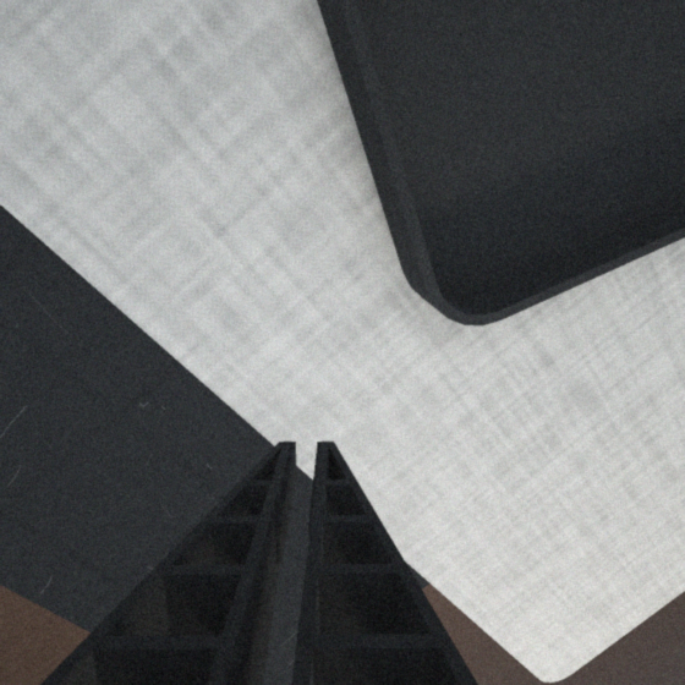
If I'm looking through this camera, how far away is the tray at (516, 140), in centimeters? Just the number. 17.6
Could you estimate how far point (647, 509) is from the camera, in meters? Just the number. 0.278
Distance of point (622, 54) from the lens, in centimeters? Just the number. 17.3
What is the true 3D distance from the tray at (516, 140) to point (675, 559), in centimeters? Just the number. 27.6
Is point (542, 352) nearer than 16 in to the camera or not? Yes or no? Yes
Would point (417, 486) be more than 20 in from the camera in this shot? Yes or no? No
